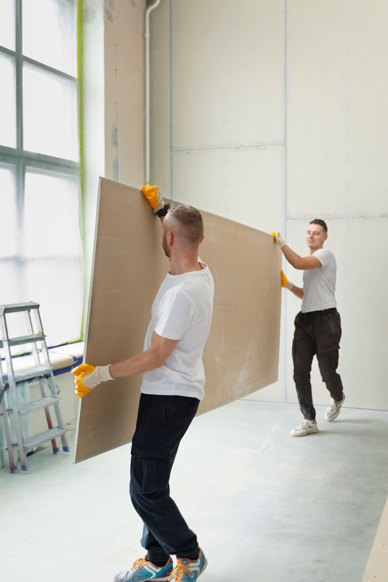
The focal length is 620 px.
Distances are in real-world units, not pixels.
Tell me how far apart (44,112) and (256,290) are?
6.86ft

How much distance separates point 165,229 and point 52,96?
278cm

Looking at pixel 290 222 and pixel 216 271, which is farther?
pixel 290 222

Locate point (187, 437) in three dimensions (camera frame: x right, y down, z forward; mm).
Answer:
(-47, 1028, 4352)

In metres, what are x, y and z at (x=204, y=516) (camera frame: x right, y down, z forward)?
(0.05, 1.10, 3.03)

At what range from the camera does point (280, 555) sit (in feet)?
8.69

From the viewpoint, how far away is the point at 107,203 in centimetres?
213

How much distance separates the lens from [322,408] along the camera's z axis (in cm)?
529

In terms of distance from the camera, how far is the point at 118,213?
2.20 metres

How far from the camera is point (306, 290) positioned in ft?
14.6

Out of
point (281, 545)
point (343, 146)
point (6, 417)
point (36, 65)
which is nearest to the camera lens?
point (281, 545)

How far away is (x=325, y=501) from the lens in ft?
10.6

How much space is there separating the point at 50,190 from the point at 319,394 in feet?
9.24

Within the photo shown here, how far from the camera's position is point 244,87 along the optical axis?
5.44 metres

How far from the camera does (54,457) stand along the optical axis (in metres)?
3.90

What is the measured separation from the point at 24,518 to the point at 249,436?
74.1 inches

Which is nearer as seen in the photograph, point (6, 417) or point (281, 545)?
point (281, 545)

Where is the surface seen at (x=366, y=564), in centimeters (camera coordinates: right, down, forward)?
(70, 111, 256)

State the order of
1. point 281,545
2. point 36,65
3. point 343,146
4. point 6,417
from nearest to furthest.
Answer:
point 281,545 → point 6,417 → point 36,65 → point 343,146

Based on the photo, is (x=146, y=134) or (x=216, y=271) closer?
(x=216, y=271)

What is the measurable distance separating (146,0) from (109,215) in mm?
4263

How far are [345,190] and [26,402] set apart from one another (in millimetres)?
3105

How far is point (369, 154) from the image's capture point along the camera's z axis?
5.14 meters
